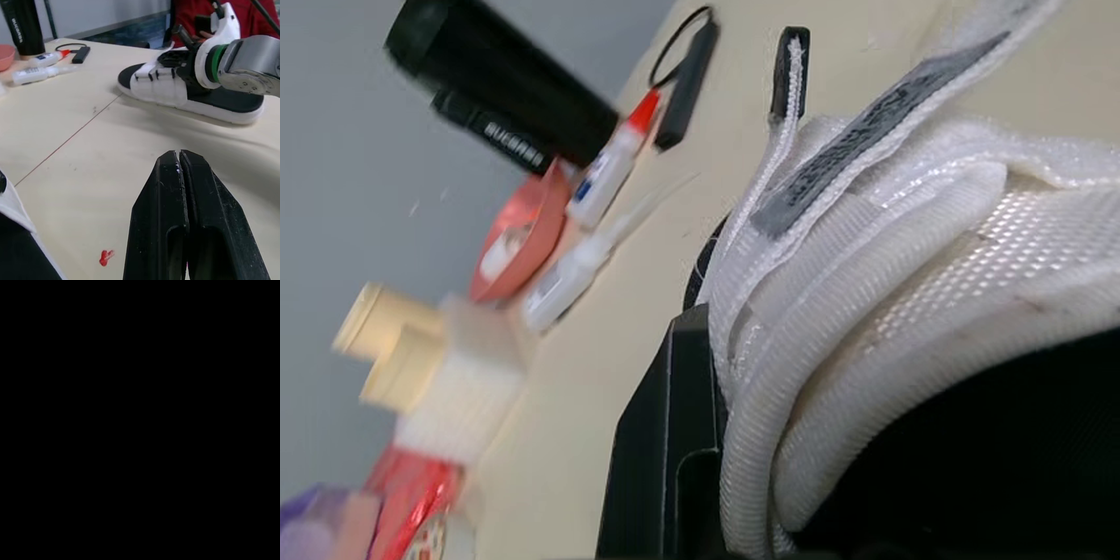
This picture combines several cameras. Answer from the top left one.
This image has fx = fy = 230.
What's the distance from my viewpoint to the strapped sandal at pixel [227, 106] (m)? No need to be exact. 0.33 m
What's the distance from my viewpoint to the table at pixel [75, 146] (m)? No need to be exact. 0.31 m
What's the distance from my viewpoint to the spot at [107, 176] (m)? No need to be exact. 0.26 m
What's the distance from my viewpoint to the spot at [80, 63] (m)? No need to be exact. 0.59 m
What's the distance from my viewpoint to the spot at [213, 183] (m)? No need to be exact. 0.07 m
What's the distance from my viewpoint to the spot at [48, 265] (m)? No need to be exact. 0.17 m
